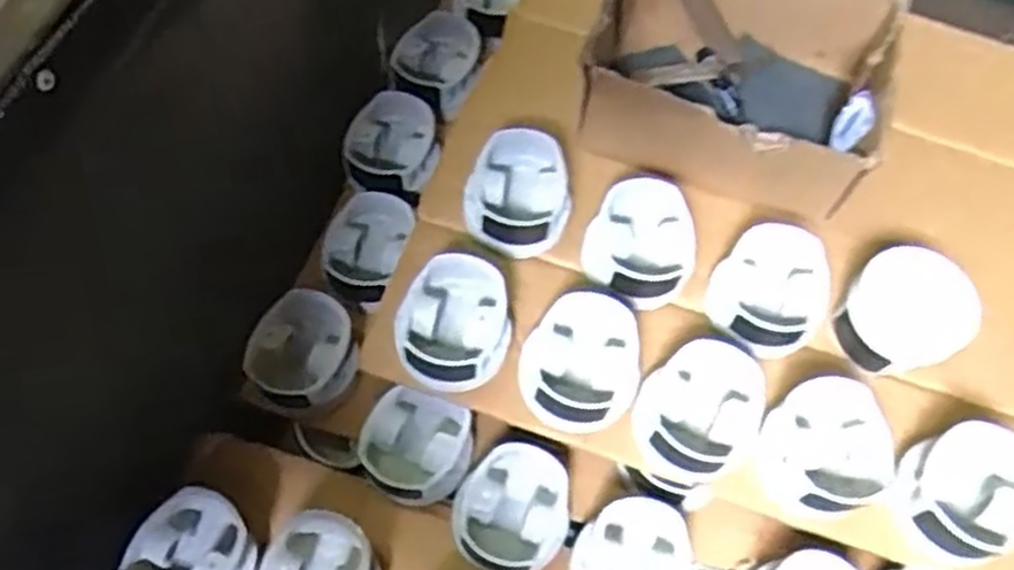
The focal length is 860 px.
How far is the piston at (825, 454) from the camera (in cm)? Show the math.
Edges: (827, 375), (827, 517)
Real size ≈ 8.9 cm
Apparent size = 517 − 375 = 142 px
Distance from the camera = focal length × real size ÷ apparent size = 860 × 8.9 ÷ 142 = 53.9 cm
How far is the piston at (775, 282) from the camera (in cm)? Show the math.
Edges: (814, 235), (735, 339)
Real size ≈ 8.9 cm
Apparent size = √((814 − 735)² + (339 − 235)²) = 131 px
Distance from the camera = focal length × real size ÷ apparent size = 860 × 8.9 ÷ 131 = 58.4 cm
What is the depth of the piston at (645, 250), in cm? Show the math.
Edges: (640, 175), (640, 310)
Real size ≈ 9.3 cm
Apparent size = 310 − 175 = 135 px
Distance from the camera = focal length × real size ÷ apparent size = 860 × 9.3 ÷ 135 = 59.2 cm
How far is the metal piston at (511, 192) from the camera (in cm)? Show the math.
Edges: (516, 126), (516, 258)
Real size ≈ 9.4 cm
Apparent size = 258 − 126 = 132 px
Distance from the camera = focal length × real size ÷ apparent size = 860 × 9.4 ÷ 132 = 61.2 cm
